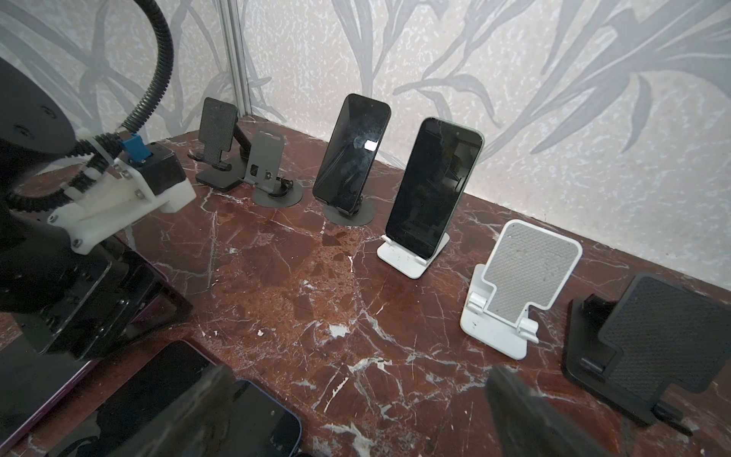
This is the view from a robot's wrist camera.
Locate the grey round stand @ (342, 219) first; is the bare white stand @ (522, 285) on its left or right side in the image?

right

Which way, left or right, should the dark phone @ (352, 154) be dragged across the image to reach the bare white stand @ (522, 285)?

right

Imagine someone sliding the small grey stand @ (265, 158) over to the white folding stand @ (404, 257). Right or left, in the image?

right

